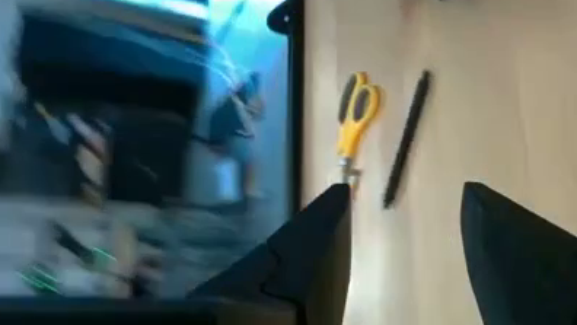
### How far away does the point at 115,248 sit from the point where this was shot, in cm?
356.3 centimeters

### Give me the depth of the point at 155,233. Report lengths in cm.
363.5 centimeters

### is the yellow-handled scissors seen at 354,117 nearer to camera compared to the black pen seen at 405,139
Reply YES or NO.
NO

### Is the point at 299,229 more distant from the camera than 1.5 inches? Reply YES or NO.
YES

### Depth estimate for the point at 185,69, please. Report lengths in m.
4.167 meters

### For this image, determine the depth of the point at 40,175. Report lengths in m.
3.639 meters

